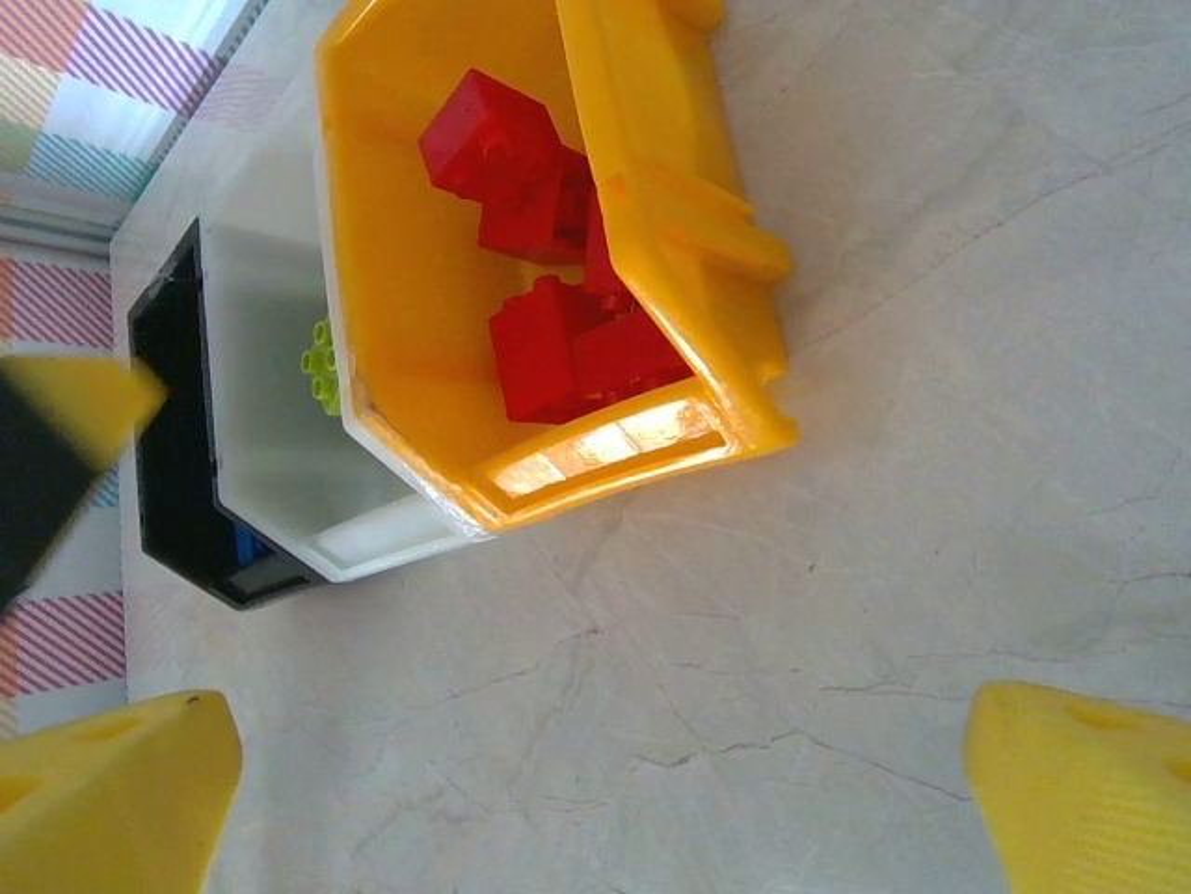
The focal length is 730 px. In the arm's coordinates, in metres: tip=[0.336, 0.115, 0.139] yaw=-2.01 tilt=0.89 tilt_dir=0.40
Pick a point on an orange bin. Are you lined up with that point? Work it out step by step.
Orange bin: pixel (622, 69)
Going straight down, the gripper lands at: (938, 613)
Offset right in the image ≈ -0.051 m
Offset up in the image ≈ 0.141 m
Image right, in the arm's axes = (cos(yaw), sin(yaw)) = (cos(-2.01), sin(-2.01)) = (-0.425, -0.905)
Image up, in the arm's axes = (-sin(yaw), cos(yaw)) = (0.905, -0.425)
Move = offset right × image right + offset up × image up = -0.051 × (-0.425, -0.905) + 0.141 × (0.905, -0.425) = (0.149, -0.014) m
Goal = tip + move = (0.336, 0.115) + (0.149, -0.014) = (0.485, 0.101) m
Length of the move = √(0.149² + (-0.014)²) = 0.150 m
Lined up (within 0.02 m)? 0.150 ≥ 0.02, so no
